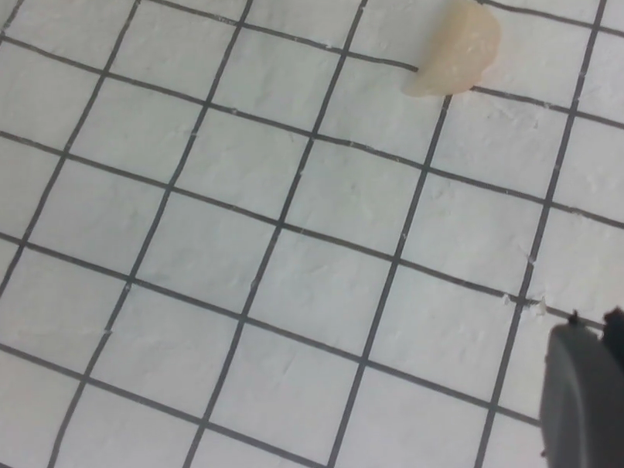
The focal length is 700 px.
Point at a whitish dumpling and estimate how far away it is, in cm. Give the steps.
Location: (456, 58)
Opposite edges: (438, 95), (483, 5)
Size in the image = √((483 − 438)² + (95 − 5)²) = 101 px
Actual size ≈ 4.4 cm
Depth = focal length × actual size ÷ size in the image = 700 × 4.4 ÷ 101 = 30.5 cm
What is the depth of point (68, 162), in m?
0.298
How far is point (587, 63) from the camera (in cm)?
28.4
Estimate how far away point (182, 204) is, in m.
0.285
